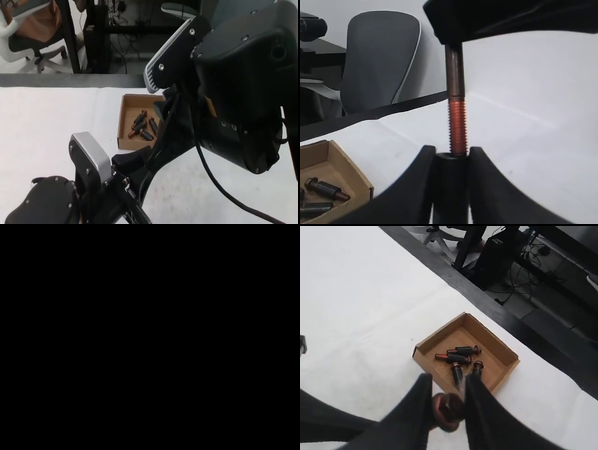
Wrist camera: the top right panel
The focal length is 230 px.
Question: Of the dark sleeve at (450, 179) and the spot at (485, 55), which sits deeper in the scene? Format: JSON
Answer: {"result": "spot at (485, 55)"}

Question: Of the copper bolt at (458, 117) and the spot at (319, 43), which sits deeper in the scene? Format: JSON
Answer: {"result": "spot at (319, 43)"}

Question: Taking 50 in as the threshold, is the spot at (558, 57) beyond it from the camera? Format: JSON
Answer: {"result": false}

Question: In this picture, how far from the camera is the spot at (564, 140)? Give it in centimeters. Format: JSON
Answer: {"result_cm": 60.3}

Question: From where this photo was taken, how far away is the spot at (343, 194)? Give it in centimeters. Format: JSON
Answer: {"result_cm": 33.4}

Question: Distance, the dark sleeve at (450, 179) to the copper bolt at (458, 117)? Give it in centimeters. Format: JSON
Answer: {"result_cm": 2.8}

